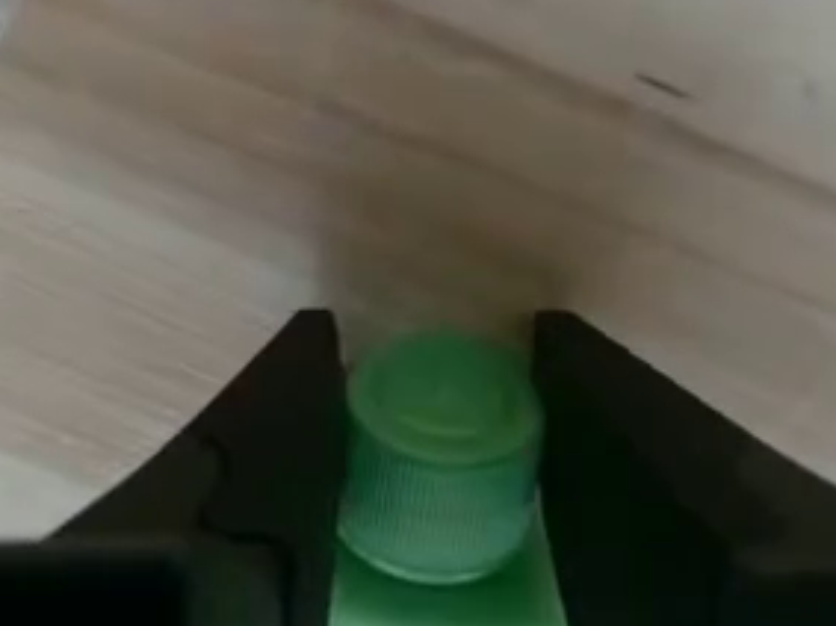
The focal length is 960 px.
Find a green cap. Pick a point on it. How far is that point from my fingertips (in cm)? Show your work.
Where the fingertips would meet: pixel (441, 351), depth ~ 10.9 cm
Green cap: pixel (441, 394), depth ~ 9.4 cm
Ahead = object depth - fingertip depth = 9.4 - 10.9 = -1.5 cm
Right of the fingertips ~ -0.1 cm
Down from the fingertips ~ 0.2 cm
Total distance = sqrt(ahead**2 + right**2 + down**2) = sqrt((-1.5)**2 + (-0.1)**2 + 0.2**2) = 1.5 cm
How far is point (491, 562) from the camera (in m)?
0.093
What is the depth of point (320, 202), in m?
0.104
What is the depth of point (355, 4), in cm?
9.4
